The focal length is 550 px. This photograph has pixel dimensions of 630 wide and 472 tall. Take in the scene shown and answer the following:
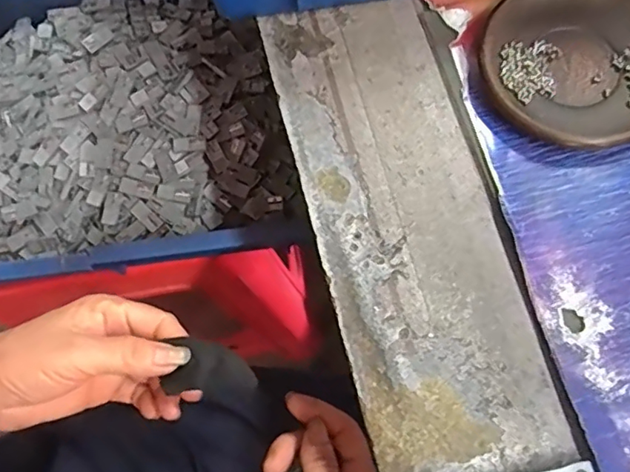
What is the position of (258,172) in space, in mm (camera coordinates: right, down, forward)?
(-51, -57, 492)

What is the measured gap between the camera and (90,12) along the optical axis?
21.10 inches

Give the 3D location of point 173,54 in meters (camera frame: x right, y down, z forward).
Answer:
(-0.131, -0.168, 0.514)

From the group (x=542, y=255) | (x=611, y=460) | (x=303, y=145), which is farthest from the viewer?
(x=303, y=145)

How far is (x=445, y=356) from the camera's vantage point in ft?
0.958

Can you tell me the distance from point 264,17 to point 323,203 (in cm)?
13.6

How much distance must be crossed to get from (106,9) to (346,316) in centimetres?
41.5

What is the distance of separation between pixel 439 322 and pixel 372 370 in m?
0.045

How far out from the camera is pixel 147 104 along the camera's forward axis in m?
0.483

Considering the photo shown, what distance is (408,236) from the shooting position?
315 millimetres

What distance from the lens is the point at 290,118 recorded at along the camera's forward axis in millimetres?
343

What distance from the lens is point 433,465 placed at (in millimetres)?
274

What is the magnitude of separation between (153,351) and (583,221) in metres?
0.255

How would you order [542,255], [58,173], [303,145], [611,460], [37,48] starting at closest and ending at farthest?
[611,460] → [542,255] → [303,145] → [58,173] → [37,48]

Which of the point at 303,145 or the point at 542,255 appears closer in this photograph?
the point at 542,255

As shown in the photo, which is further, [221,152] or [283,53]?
[221,152]

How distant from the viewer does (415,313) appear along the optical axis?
11.80 inches

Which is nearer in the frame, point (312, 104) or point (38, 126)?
point (312, 104)

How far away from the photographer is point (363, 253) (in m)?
0.313

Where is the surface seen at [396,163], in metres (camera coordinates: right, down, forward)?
(0.048, -0.043, 0.330)

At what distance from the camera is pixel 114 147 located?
48.0 centimetres

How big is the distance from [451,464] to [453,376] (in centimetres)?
4.3

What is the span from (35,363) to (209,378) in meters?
0.093
